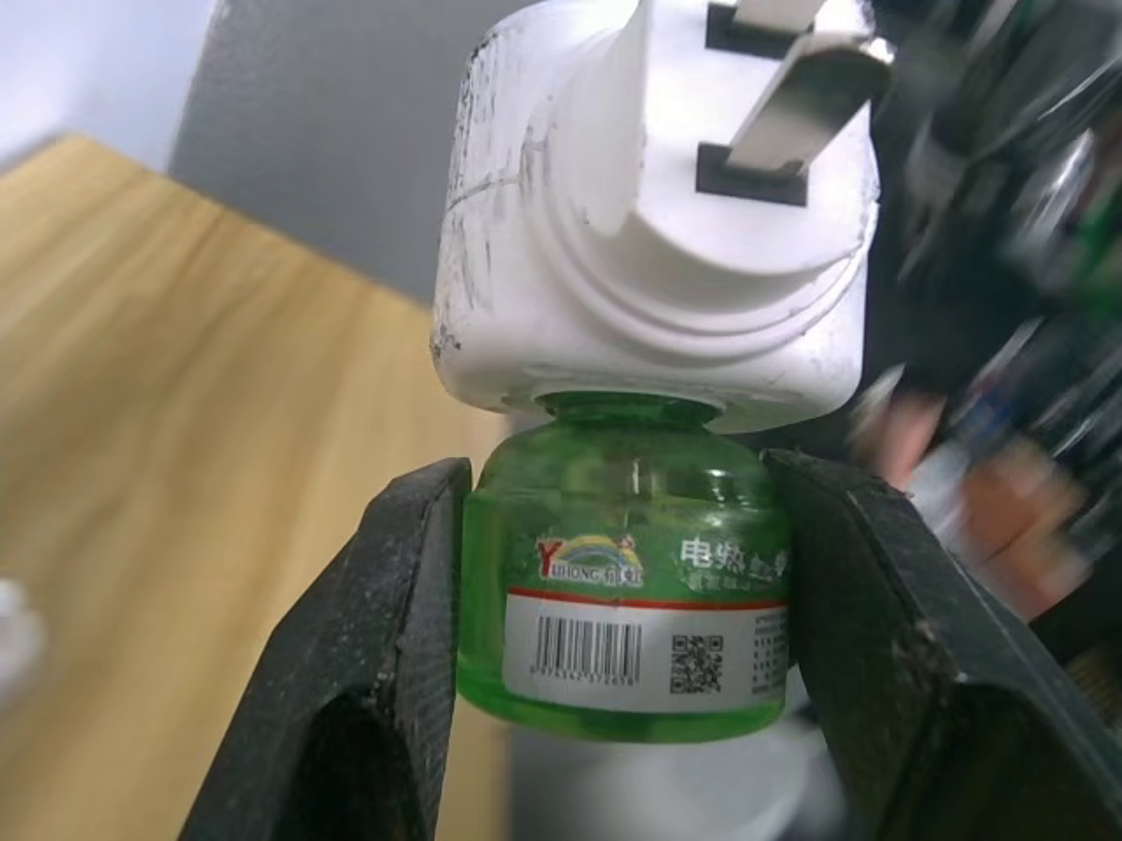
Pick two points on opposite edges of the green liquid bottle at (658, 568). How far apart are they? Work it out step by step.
Physical span ≈ 3.9 cm
Endpoints: (464, 561), (788, 574)
Span in pixels = √((788 − 464)² + (574 − 561)²) = 324 px
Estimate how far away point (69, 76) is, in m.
0.367
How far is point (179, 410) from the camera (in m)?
0.301
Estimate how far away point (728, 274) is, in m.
0.066
